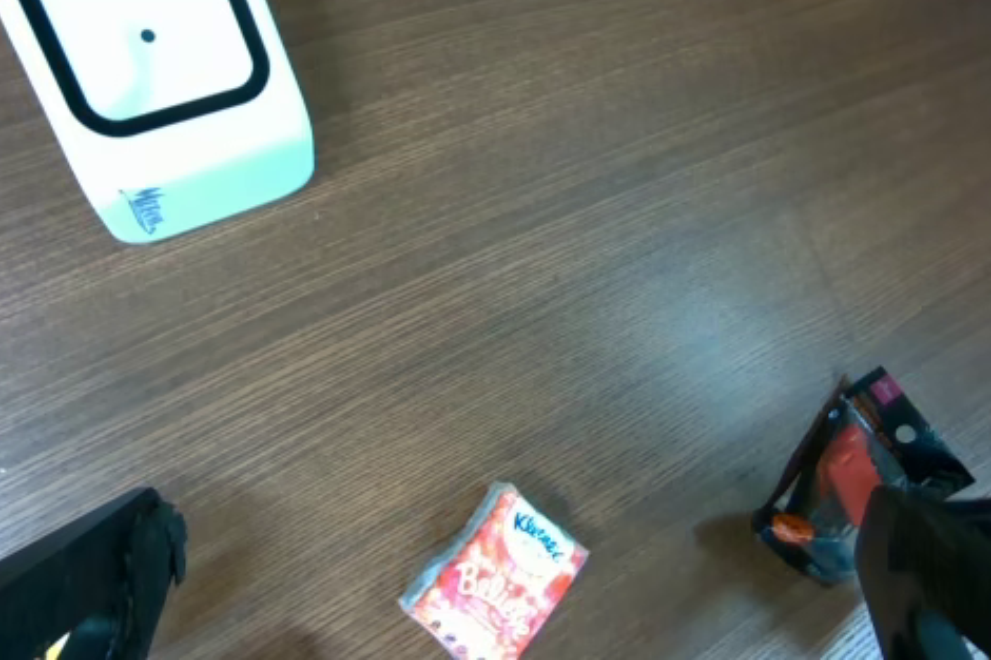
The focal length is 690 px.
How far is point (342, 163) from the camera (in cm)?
34.2
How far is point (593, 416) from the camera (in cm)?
35.6
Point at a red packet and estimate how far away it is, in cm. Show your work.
Location: (486, 593)
Edge pixels: (451, 546), (544, 621)
Apparent size = sqrt((544 - 451)^2 + (621 - 546)^2) = 119 px
True size ≈ 5.4 cm
Depth = focal length * true size / apparent size = 690 * 5.4 / 119 = 31.3 cm
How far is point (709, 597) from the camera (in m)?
0.355
